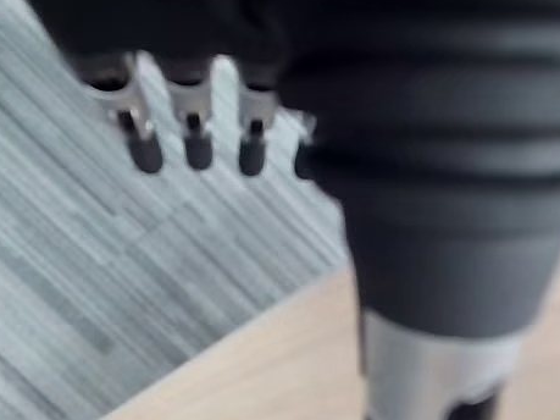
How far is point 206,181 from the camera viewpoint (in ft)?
3.31

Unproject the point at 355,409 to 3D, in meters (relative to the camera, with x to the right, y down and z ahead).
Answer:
(0.034, 0.090, 0.164)

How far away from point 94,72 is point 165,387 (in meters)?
0.24

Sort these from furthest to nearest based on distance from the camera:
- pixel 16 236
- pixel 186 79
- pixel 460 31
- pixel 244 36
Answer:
pixel 16 236
pixel 186 79
pixel 244 36
pixel 460 31

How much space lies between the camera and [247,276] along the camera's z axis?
2.963ft

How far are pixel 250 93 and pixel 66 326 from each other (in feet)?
2.02

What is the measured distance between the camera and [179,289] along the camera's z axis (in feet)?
2.53

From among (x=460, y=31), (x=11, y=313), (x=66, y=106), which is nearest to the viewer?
(x=460, y=31)

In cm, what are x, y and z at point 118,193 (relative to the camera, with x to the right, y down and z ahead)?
(-36.5, -3.8, 81.2)

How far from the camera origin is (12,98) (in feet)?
2.55

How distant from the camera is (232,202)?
102.3 centimetres

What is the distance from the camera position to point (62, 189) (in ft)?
2.40

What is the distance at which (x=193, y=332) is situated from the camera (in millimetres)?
733

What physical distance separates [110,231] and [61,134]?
0.26 meters

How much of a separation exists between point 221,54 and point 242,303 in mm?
827

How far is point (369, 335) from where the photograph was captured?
2.41 inches

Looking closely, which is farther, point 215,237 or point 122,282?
point 215,237

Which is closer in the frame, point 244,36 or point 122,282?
point 244,36

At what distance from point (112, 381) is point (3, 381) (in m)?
0.16

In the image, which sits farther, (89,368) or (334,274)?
(89,368)

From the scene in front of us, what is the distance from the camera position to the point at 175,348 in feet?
2.27

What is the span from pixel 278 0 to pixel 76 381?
674 millimetres

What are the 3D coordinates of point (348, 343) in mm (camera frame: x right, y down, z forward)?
(28, 56, 155)
